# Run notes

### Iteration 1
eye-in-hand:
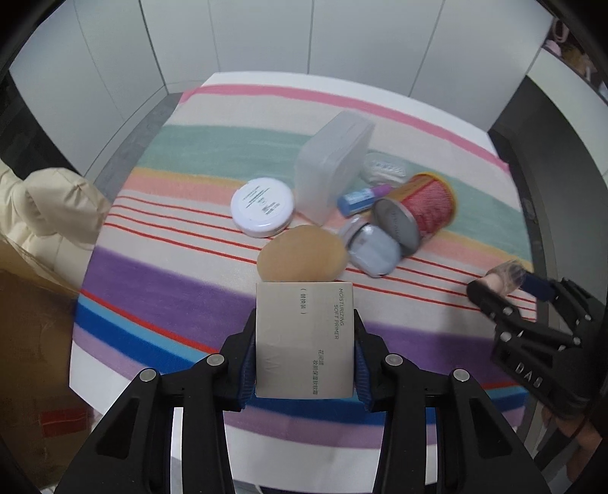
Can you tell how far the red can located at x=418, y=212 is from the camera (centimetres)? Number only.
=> 15.7

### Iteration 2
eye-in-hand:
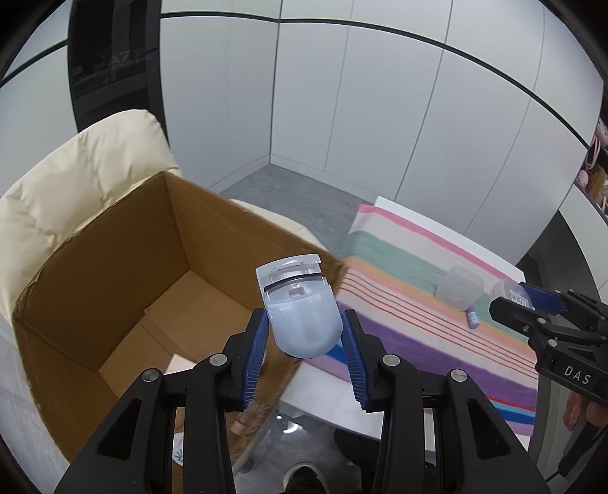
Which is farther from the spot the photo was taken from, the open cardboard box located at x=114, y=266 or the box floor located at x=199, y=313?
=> box floor
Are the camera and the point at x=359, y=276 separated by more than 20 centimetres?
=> yes
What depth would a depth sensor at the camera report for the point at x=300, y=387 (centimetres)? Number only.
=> 28.0
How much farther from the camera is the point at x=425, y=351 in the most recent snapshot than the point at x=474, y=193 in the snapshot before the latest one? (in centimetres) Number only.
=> 8.6
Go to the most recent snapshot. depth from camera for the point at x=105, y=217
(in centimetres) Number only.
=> 20.7
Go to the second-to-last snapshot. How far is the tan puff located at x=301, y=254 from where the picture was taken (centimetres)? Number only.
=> 15.3
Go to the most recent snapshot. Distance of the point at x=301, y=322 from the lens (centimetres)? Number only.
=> 11.5
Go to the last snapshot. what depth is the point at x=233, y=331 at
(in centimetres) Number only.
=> 36.1
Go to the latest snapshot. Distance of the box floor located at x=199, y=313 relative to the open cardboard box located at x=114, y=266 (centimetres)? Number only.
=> 16.9
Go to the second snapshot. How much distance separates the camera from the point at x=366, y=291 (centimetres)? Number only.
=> 39.2
